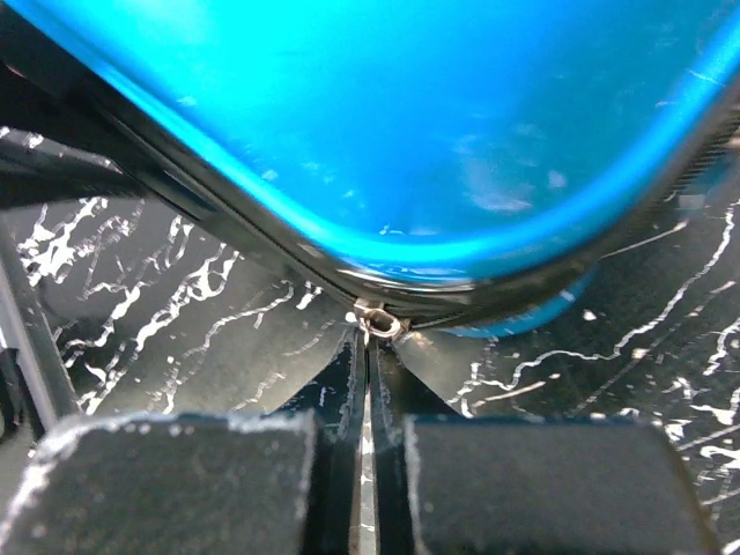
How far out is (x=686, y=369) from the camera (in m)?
0.20

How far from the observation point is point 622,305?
21.5 centimetres

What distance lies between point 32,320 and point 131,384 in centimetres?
13.0

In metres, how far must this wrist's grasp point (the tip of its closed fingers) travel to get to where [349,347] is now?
0.03

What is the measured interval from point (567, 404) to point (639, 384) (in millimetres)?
33

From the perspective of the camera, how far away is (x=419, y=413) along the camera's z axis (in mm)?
80

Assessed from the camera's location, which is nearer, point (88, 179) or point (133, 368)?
point (88, 179)

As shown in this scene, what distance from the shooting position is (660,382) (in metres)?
0.20

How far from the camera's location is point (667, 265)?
0.21 metres

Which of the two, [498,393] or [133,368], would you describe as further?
[133,368]

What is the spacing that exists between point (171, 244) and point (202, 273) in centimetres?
4.0

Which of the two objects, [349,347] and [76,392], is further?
[76,392]

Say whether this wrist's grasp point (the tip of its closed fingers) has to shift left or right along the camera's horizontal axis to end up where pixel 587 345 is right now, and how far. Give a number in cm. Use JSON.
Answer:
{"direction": "right", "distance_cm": 10.4}

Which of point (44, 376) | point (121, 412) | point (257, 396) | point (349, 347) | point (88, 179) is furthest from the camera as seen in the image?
point (44, 376)

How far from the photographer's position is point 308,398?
89mm

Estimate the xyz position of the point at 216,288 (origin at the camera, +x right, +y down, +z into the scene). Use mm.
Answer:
(-106, 4, 303)

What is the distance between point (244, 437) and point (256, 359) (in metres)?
0.26

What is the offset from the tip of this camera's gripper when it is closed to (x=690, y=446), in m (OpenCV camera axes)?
(0.137, 0.051, 0.043)

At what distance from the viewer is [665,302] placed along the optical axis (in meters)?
0.21

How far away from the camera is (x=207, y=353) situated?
29.3 centimetres

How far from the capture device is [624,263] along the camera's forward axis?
219mm

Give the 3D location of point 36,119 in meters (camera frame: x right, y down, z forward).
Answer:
(-0.123, -0.059, 0.163)

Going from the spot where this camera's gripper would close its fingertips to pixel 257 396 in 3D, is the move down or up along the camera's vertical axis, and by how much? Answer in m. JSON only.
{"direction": "down", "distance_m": 0.049}

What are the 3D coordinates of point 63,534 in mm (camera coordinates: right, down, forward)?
(-21, 17, 30)

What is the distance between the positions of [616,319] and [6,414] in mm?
419

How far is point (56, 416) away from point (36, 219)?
180mm

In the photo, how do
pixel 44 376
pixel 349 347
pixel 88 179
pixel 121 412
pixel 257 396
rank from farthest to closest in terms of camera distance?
pixel 44 376
pixel 121 412
pixel 257 396
pixel 88 179
pixel 349 347
